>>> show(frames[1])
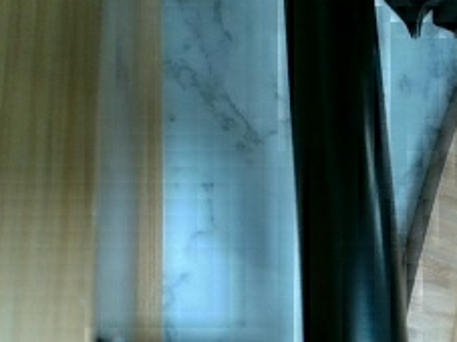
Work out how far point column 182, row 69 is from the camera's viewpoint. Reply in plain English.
The depth is 21.5 cm.

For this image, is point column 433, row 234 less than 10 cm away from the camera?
No

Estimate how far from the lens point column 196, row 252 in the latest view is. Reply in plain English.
That's 20.2 cm.

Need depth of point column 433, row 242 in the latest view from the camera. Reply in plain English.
18.5 cm.

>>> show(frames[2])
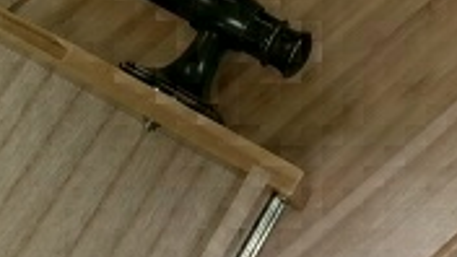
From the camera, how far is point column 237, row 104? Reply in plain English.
43.5 cm, roughly.

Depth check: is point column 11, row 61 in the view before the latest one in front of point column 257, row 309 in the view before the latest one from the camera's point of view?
Yes

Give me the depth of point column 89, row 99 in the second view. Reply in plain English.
It's about 44.0 cm away.

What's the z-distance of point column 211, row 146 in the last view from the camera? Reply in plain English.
It's 34.1 cm away.

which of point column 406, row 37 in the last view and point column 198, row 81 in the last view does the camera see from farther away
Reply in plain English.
Point column 406, row 37 in the last view, by depth.

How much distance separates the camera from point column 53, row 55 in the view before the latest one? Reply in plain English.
Close to 8.1 cm.

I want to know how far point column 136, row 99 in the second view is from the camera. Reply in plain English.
34.7 cm, roughly.

